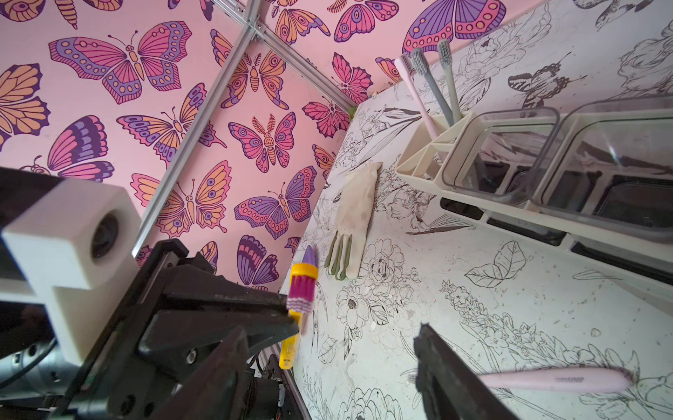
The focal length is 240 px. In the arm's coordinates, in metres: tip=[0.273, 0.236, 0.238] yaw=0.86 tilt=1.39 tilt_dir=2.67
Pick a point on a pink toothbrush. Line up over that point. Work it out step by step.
Pink toothbrush: pixel (569, 379)
Going straight down, the gripper lands at: (557, 409)
Offset right in the picture ≈ 0.017 m
Offset up in the picture ≈ 0.016 m
Picture right, in the arm's axes = (cos(yaw), sin(yaw)) = (cos(0.86), sin(0.86)) = (0.652, 0.758)
Picture up, in the arm's axes = (-sin(yaw), cos(yaw)) = (-0.758, 0.652)
Move = offset right × picture right + offset up × picture up = 0.017 × (0.652, 0.758) + 0.016 × (-0.758, 0.652) = (-0.001, 0.023) m
New position = tip + move = (0.273, 0.236) + (-0.001, 0.023) = (0.272, 0.259) m
Distance to move = √((-0.001)² + 0.023²) = 0.023 m
Lined up already (within 0.02 m)? 0.023 ≥ 0.02, so no
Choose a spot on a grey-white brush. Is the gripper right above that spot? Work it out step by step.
Grey-white brush: pixel (449, 62)
Going straight down, the gripper lands at: (557, 409)
Offset right in the picture ≈ 0.098 m, after correcting for the viewing angle (in raw pixels, the point is left of the landing spot)
Offset up in the picture ≈ 0.212 m
Picture right, in the arm's axes = (cos(yaw), sin(yaw)) = (cos(0.86), sin(0.86)) = (0.652, 0.758)
Picture up, in the arm's axes = (-sin(yaw), cos(yaw)) = (-0.758, 0.652)
Move = offset right × picture right + offset up × picture up = 0.098 × (0.652, 0.758) + 0.212 × (-0.758, 0.652) = (-0.097, 0.213) m
New position = tip + move = (0.273, 0.236) + (-0.097, 0.213) = (0.176, 0.449) m
Distance to move = √((-0.097)² + 0.213²) = 0.234 m
Lined up (within 0.02 m)? 0.234 ≥ 0.02, so no
